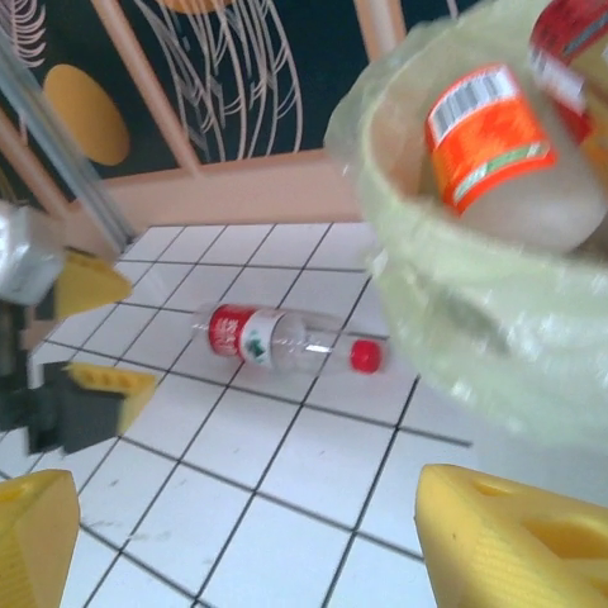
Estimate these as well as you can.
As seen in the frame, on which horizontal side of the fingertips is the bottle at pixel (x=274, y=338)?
right
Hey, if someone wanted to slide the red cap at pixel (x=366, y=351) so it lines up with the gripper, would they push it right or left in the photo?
left
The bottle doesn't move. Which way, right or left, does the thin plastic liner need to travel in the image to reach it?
left
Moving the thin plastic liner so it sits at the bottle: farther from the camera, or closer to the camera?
farther
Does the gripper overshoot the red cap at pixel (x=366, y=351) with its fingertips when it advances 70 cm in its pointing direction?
yes
